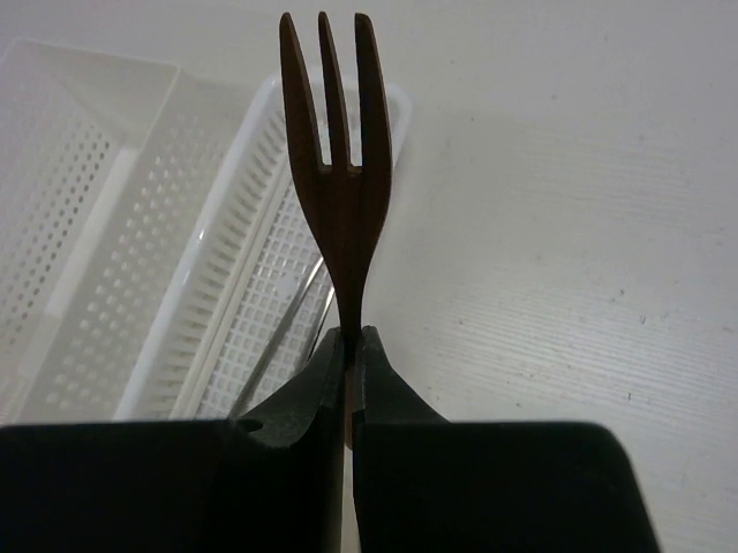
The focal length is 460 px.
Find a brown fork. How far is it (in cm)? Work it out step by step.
Position in the image: (344, 198)
Opposite edges: (296, 191), (390, 182)
Apparent span = √((390 - 296)² + (191 - 182)²) = 94 px
Physical span ≈ 2.3 cm
Distance from the camera = focal length × physical span / apparent span = 460 × 2.3 / 94 = 11.3 cm
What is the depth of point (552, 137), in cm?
29.5
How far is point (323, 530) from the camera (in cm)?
6.6
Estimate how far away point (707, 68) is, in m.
0.290
